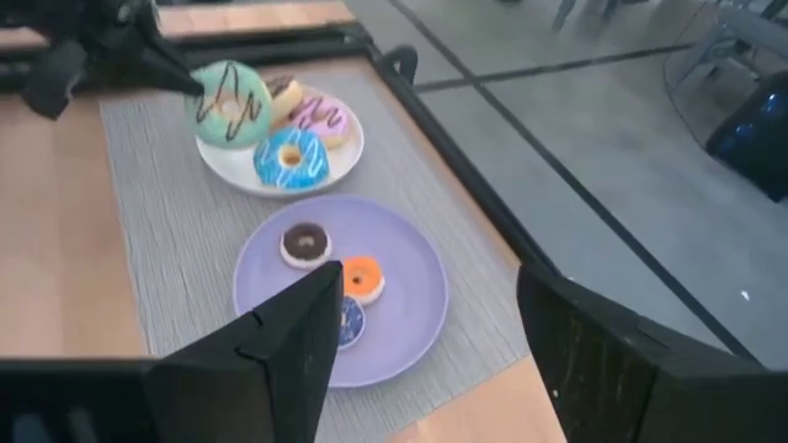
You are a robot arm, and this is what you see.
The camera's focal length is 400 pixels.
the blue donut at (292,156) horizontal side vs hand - Left
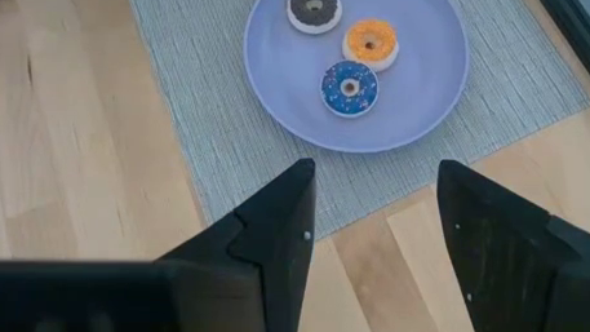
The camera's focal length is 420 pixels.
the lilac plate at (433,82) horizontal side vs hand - Right
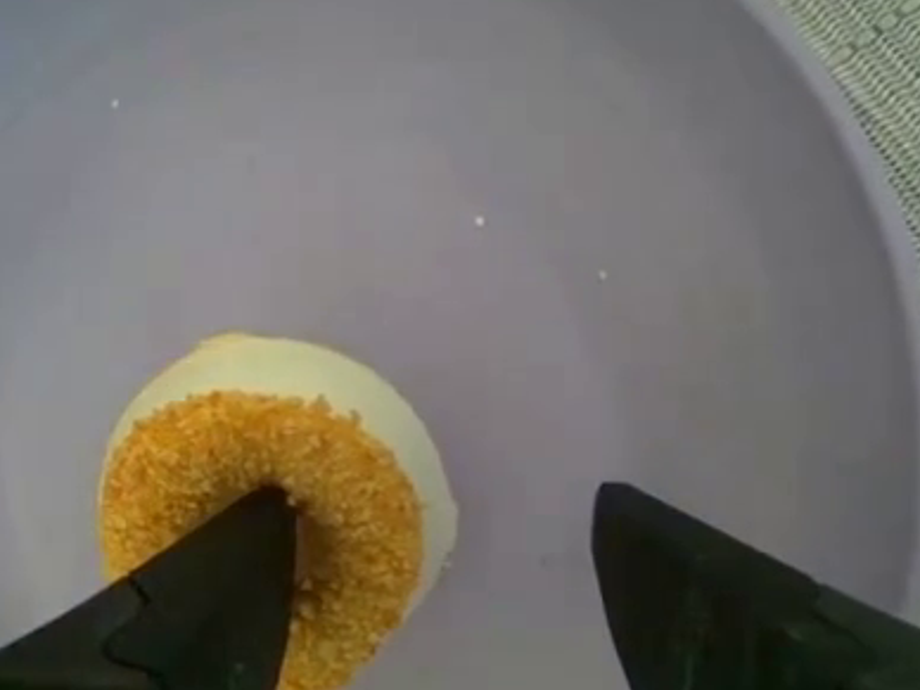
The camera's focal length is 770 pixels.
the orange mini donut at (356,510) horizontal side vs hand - Left
